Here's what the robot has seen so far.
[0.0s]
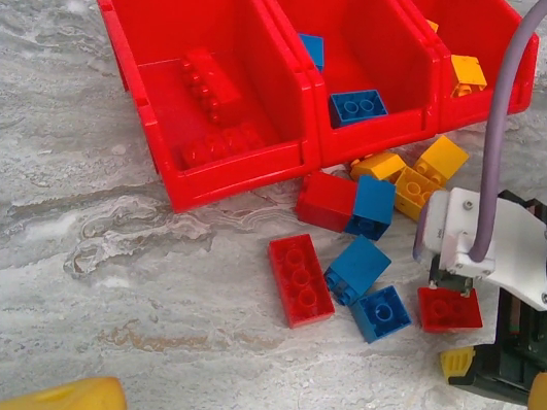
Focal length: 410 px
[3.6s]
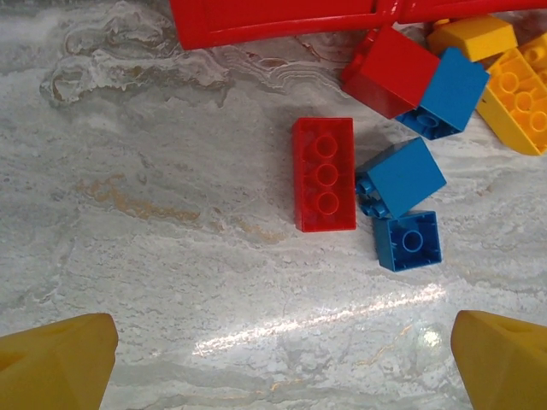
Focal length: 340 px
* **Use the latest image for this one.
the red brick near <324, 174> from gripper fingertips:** 115 mm
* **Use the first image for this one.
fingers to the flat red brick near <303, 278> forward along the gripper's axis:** 190 mm
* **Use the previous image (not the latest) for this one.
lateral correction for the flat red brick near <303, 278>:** Left
